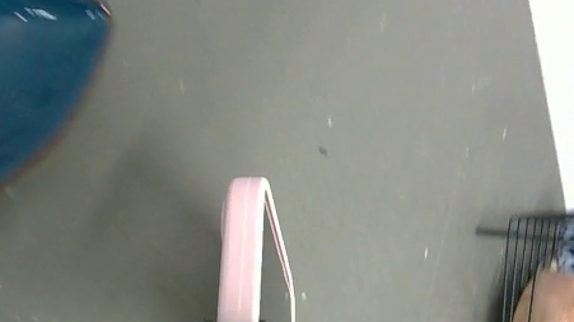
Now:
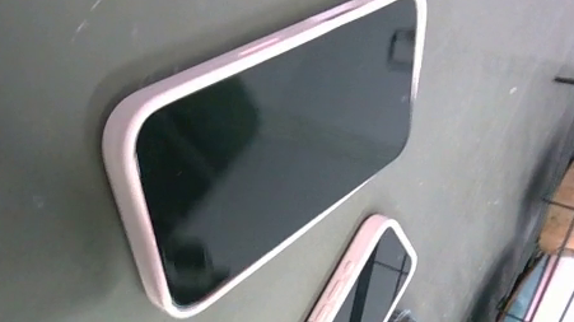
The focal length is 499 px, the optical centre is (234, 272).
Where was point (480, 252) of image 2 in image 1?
out of view
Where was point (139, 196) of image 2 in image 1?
out of view
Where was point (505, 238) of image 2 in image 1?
out of view
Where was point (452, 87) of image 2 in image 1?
[348, 271]
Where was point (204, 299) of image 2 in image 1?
out of view
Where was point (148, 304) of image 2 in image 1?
out of view
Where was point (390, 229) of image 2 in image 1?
out of view
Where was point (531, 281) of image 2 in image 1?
out of view
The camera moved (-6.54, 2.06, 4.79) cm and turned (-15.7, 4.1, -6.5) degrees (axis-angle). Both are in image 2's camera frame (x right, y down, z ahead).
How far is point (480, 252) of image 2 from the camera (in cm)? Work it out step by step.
In image 1: out of view, so can't triangulate
Estimated depth ≈ 46.4 cm
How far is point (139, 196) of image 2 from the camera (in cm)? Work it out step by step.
In image 1: out of view, so can't triangulate
Estimated depth ≈ 13.5 cm
